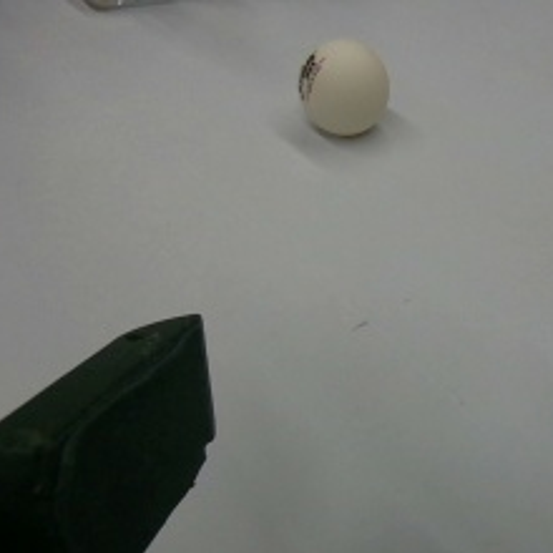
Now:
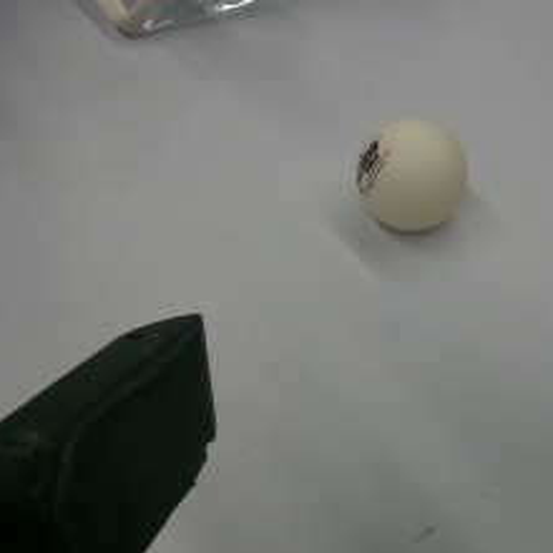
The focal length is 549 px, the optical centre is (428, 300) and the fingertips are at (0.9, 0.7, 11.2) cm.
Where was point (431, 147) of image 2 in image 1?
[358, 59]
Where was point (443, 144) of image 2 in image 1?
[368, 59]
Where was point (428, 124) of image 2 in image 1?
[356, 43]
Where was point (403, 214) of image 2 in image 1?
[337, 118]
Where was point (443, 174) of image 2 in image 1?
[369, 84]
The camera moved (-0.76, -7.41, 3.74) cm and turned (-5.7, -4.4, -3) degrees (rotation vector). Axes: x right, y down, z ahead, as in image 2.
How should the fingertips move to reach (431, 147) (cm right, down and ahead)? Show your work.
In image 1: (358, 59)
Lens distortion: small
Without the rotation = (358, 59) rotated by (5.7, 4.4, 3) degrees = (413, -10)
Shift in y = -10 - 147 = -157 px
Pixels from centre = -10 - 300 = -310 px
Depth = (focal length * move down - pixels from centre * move ahead) / shift = (549 * (-7.41) - (-310) * 3.74) / (-157) = (-4068.09 - (-1159.4)) / (-157) = -2908.69 / (-157) = 18.5 cm
Right of the camera = (x - centre x) * depth / focal length = (431 - 428) * 18.5 / 549 = 0.1 cm
Down from the camera = (y - centre y) * depth / focal length = (147 - 300) * 18.5 / 549 = -5.2 cm
Offset = (right, down, depth) - fingertips = (0.1, -5.2, 18.5) - (0.9, 0.7, 11.2) = (-0.8, -5.9, 7.3) cm
Would the fingertips close on that exact spot? no
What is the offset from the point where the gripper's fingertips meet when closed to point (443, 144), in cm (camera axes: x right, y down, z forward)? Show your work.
In image 1: (368, 59)
Lens distortion: small
Without the rotation = (368, 59) rotated by (5.7, 4.4, 3) degrees = (423, -10)
Shift in y = -10 - 144 = -154 px
Pixels from centre = -10 - 300 = -310 px
Depth = (focal length * move down - pixels from centre * move ahead) / shift = (549 * (-7.41) - (-310) * 3.74) / (-154) = (-4068.09 - (-1159.4)) / (-154) = -2908.69 / (-154) = 18.9 cm
Right of the camera = (x - centre x) * depth / focal length = (443 - 428) * 18.9 / 549 = 0.5 cm
Down from the camera = (y - centre y) * depth / focal length = (144 - 300) * 18.9 / 549 = -5.4 cm
Offset = (right, down, depth) - fingertips = (0.5, -5.4, 18.9) - (0.9, 0.7, 11.2) = (-0.4, -6.1, 7.7) cm
Would the fingertips close on that exact spot? no
